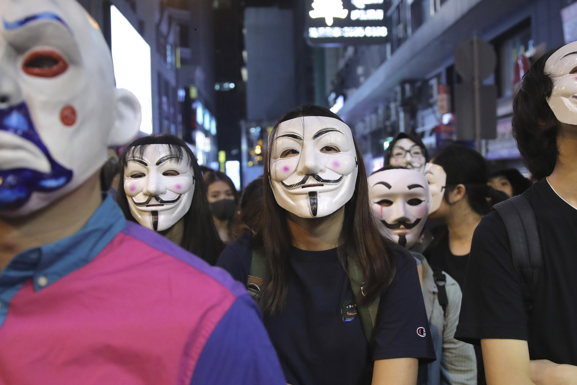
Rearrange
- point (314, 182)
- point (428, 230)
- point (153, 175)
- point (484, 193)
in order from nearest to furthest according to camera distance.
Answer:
point (314, 182)
point (153, 175)
point (484, 193)
point (428, 230)

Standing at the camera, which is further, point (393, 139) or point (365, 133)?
point (365, 133)

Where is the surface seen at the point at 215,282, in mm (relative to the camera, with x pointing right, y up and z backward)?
(-154, -190, -1365)

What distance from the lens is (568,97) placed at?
2223mm

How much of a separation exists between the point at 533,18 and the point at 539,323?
544 inches

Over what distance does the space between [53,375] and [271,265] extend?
1.17 meters

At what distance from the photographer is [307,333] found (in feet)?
7.26

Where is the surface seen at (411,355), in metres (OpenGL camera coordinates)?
(0.40, -0.53, -2.11)

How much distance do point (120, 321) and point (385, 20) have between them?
11.9 metres

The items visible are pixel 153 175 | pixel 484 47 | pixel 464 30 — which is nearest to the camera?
pixel 153 175

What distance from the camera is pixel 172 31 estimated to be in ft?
116

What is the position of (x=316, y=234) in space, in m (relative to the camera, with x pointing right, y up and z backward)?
(0.11, -0.16, -2.47)

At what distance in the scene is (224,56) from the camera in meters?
79.1

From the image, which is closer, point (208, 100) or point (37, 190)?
point (37, 190)

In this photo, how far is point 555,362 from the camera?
2061 millimetres

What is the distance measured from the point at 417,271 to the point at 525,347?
0.48 metres

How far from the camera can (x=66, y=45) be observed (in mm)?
1328

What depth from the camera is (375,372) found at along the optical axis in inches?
83.8

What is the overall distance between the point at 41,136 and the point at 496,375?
151 cm

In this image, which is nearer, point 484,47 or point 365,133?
point 484,47

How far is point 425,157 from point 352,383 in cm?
361

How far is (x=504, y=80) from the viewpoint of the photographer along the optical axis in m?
17.7

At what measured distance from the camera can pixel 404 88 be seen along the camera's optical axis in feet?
83.5
